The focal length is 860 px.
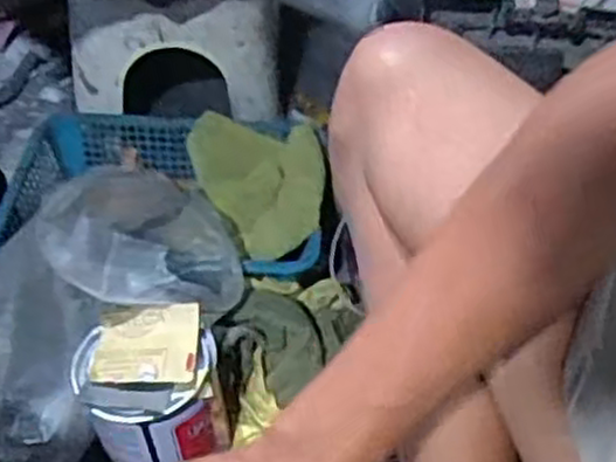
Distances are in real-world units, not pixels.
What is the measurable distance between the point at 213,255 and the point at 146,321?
0.379 feet

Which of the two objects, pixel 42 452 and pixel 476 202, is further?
pixel 42 452

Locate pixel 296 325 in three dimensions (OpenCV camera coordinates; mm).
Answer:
(-10, 81, 733)

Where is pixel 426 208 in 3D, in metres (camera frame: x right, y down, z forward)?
(0.067, -0.012, 0.482)

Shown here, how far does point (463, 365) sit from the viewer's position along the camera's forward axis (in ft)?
1.269

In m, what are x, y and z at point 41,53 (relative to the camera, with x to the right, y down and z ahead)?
(-0.329, -0.219, 1.110)

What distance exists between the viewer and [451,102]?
478mm

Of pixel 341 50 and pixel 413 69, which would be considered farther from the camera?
pixel 341 50

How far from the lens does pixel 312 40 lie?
1142mm

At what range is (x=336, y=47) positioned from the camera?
1.138 meters

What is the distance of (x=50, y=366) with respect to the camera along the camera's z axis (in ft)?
2.242

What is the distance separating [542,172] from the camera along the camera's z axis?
37.3 cm

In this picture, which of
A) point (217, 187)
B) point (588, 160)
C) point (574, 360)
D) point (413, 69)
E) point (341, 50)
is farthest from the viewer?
point (341, 50)

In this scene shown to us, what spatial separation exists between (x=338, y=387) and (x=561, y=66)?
0.345 metres

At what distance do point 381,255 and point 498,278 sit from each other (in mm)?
148

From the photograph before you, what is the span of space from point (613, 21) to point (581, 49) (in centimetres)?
3.4

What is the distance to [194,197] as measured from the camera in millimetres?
793

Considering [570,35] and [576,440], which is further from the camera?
[570,35]

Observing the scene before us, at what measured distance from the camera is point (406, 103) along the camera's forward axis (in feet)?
1.555

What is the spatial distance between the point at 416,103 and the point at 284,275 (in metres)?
0.337

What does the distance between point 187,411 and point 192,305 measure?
0.278 feet

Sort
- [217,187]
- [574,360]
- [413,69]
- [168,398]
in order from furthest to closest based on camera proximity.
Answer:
[217,187] > [168,398] > [413,69] > [574,360]

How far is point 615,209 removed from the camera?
0.373 m
